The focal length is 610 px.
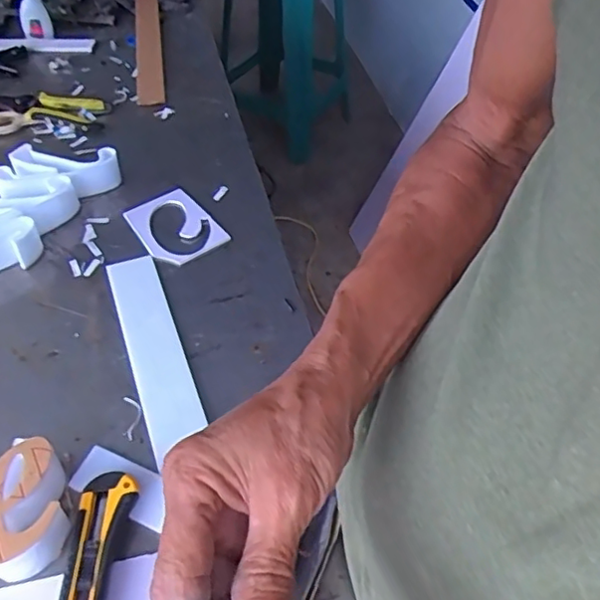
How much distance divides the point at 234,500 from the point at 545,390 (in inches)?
5.58

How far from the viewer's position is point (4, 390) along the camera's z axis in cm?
54.7

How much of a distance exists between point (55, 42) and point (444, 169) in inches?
31.95

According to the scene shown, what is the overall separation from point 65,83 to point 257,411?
822mm

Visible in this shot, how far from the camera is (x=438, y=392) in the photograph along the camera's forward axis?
0.297 meters

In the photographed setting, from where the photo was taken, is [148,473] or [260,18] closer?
[148,473]

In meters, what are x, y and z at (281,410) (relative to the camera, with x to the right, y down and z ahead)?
(-0.009, 0.050, 0.276)

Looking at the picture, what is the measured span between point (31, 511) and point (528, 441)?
1.209ft

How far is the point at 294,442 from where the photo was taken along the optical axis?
10.58 inches

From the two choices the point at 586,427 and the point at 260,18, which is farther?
the point at 260,18

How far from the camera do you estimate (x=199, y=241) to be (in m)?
0.680

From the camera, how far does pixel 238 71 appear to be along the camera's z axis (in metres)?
2.122

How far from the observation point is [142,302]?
619 millimetres

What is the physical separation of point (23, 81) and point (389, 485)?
83.4 centimetres

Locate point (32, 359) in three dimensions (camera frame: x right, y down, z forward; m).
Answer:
(-0.255, 0.057, 0.571)

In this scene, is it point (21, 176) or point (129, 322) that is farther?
point (21, 176)

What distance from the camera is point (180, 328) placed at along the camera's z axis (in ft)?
1.964

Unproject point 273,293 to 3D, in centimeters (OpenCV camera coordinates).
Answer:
(-2.8, -0.7, 63.7)

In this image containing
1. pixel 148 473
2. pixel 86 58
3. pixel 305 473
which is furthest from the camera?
pixel 86 58

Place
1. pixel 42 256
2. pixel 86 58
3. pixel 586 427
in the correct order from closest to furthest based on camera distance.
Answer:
pixel 586 427
pixel 42 256
pixel 86 58

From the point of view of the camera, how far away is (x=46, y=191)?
2.199 ft

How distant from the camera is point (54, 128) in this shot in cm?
80.6

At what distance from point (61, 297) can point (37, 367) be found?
0.089 meters
